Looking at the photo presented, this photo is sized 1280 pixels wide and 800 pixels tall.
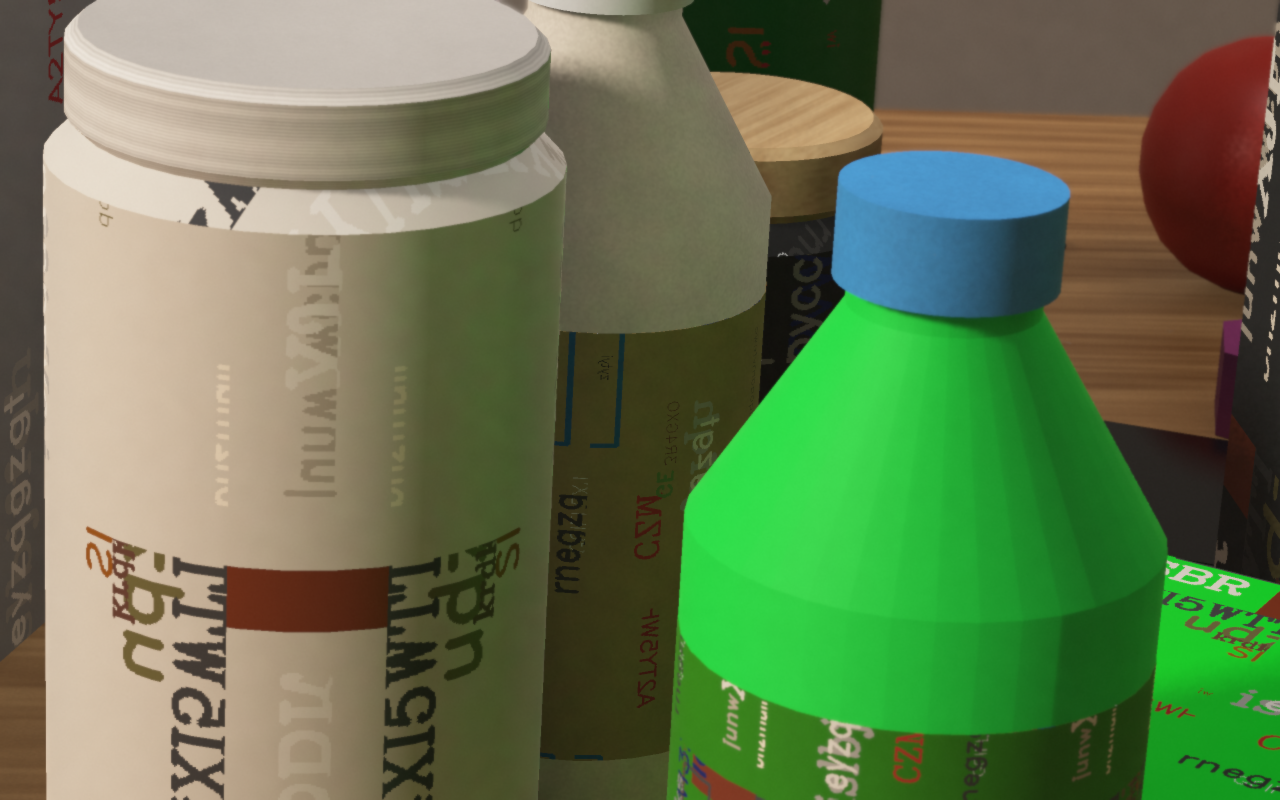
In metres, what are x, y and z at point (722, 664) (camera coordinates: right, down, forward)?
(0.011, 0.034, 0.481)

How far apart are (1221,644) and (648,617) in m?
0.099

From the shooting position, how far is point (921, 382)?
18.48 inches

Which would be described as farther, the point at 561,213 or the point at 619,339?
the point at 619,339

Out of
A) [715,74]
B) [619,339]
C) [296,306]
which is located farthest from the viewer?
[715,74]

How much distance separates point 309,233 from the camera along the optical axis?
522 millimetres

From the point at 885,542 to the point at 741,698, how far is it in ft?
0.099

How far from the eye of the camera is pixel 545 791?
2.087 ft

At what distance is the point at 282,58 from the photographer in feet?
1.750

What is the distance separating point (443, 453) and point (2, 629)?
0.179 metres

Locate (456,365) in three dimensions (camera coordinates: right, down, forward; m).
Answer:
(-0.027, -0.005, 0.538)

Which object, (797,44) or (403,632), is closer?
(403,632)

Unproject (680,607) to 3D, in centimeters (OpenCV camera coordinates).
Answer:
(0.5, 2.8, 49.5)

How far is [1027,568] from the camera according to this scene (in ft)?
1.530

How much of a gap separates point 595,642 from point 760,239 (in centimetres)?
7.4

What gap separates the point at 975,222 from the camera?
463 mm

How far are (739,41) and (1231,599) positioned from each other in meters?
0.231

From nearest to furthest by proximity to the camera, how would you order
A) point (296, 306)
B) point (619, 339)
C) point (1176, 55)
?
1. point (296, 306)
2. point (619, 339)
3. point (1176, 55)

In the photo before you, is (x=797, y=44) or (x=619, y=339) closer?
(x=619, y=339)

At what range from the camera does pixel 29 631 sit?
0.704 meters

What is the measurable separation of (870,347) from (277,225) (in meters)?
0.096

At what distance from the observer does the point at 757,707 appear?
0.477m

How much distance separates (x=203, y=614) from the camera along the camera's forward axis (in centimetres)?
54.3
